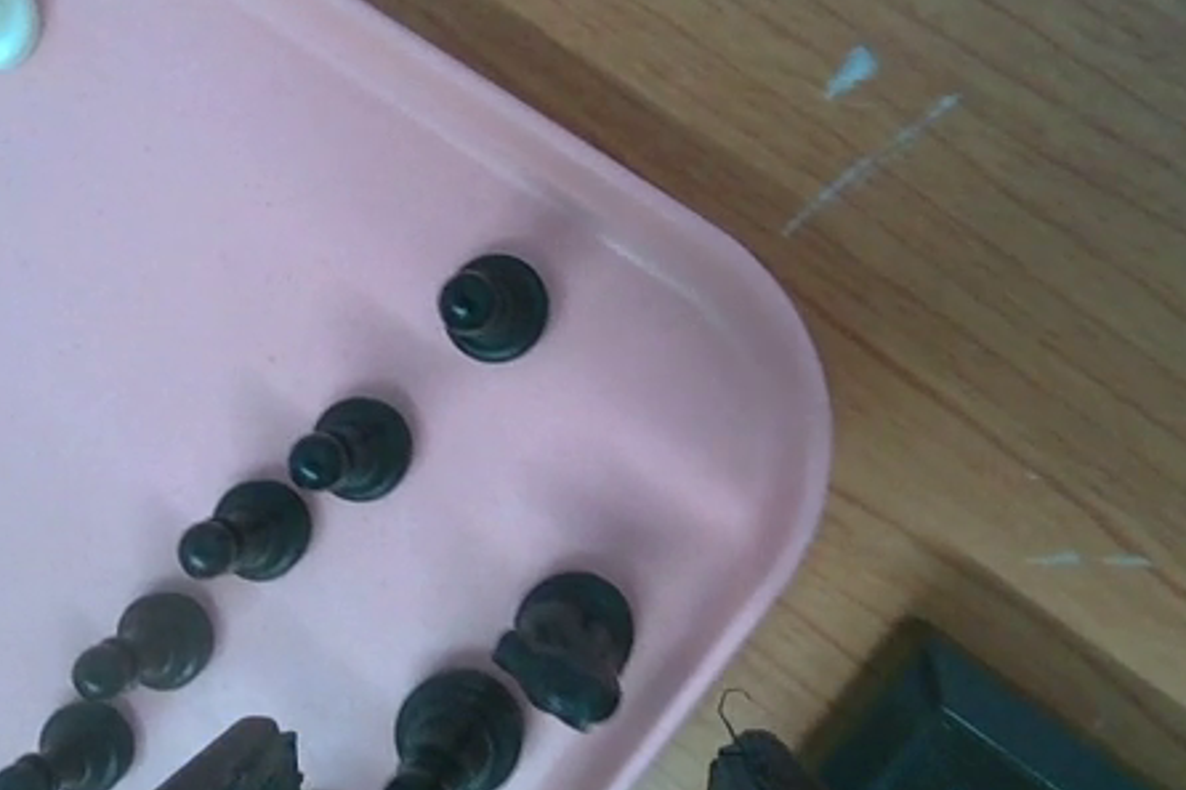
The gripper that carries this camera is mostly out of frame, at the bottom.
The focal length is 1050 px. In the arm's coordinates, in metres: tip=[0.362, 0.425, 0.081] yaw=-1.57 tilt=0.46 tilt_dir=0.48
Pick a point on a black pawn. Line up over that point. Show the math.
Black pawn: at (461, 719)
Where the gripper would land: (575, 676)
Error right in the picture ≈ -0.020 m
Error up in the picture ≈ -0.014 m
Picture right, in the arm's axes = (cos(yaw), sin(yaw)) = (cos(-1.57), sin(-1.57)) = (0.001, -1.000)
Picture up, in the arm's axes = (-sin(yaw), cos(yaw)) = (1.000, 0.001)
Move = error right × picture right + error up × picture up = -0.020 × (0.001, -1.000) + (-0.014) × (1.000, 0.001) = (-0.014, 0.020) m
Goal = tip + move = (0.362, 0.425) + (-0.014, 0.020) = (0.348, 0.445) m
Length of the move = √((-0.014)² + 0.020²) = 0.024 m
Lined up before moving (within 0.02 m)? 0.024 ≥ 0.02, so no
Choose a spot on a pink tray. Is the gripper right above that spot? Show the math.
Pink tray: at (184, 235)
Where the gripper would land: (575, 676)
Error right in the picture ≈ -0.067 m
Error up in the picture ≈ 0.058 m
Picture right, in the arm's axes = (cos(yaw), sin(yaw)) = (cos(-1.57), sin(-1.57)) = (0.001, -1.000)
Picture up, in the arm's axes = (-sin(yaw), cos(yaw)) = (1.000, 0.001)
Move = error right × picture right + error up × picture up = -0.067 × (0.001, -1.000) + 0.058 × (1.000, 0.001) = (0.058, 0.067) m
Goal = tip + move = (0.362, 0.425) + (0.058, 0.067) = (0.420, 0.492) m
Length of the move = √(0.058² + 0.067²) = 0.089 m
Lined up (within 0.02 m)? 0.089 ≥ 0.02, so no
